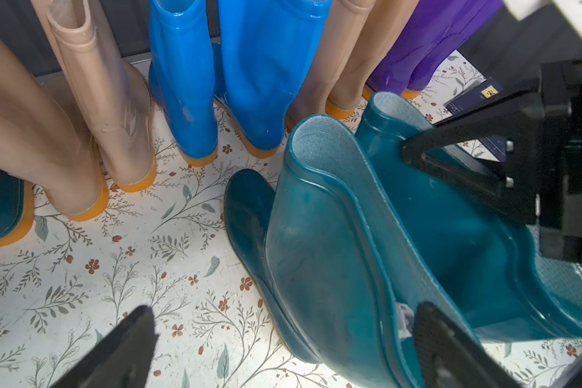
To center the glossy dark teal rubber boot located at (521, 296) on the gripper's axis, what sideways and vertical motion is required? 139 mm right; 59 mm down.
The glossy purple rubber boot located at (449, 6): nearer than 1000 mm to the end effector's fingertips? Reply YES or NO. YES.
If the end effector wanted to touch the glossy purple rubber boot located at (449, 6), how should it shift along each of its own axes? 223 mm right; 74 mm up; 366 mm forward.
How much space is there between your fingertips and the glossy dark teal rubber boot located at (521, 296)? 160 mm.
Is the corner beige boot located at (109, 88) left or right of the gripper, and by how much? 154 mm left.
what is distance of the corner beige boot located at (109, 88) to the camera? 262 mm.
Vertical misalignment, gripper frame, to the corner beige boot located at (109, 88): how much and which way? 17 mm up.
